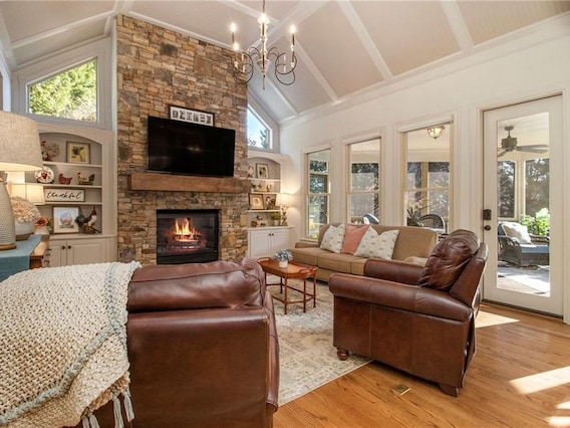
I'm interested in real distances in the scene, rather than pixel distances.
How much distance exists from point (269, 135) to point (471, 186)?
170 inches

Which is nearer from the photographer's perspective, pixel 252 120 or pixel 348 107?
pixel 348 107

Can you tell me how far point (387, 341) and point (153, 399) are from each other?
1.60 meters

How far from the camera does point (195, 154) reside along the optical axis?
4.88 m

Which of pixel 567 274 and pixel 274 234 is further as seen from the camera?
pixel 274 234

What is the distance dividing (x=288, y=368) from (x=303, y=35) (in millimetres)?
4591

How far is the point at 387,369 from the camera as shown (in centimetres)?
218

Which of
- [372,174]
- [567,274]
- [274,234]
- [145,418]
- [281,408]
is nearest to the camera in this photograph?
[145,418]

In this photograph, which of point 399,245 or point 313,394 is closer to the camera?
point 313,394

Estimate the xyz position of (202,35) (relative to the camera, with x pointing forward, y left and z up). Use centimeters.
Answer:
(496, 135, 290)

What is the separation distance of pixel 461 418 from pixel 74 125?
5.54 meters

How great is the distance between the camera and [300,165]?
6360mm

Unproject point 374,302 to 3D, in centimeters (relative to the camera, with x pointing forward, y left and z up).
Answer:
(209, -61, -60)

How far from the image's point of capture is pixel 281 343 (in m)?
2.53

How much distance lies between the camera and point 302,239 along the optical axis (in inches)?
249

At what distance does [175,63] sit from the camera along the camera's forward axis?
4.82 meters

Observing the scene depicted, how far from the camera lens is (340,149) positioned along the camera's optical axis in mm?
5526

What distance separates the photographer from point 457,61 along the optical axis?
3.91 metres

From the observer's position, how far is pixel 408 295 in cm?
195

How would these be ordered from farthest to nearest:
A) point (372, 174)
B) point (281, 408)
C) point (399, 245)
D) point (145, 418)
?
point (372, 174), point (399, 245), point (281, 408), point (145, 418)

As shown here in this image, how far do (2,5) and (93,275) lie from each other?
3567 millimetres

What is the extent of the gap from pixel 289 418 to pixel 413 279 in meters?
1.32

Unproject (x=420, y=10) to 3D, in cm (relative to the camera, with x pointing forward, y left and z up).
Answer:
(364, -160, 240)
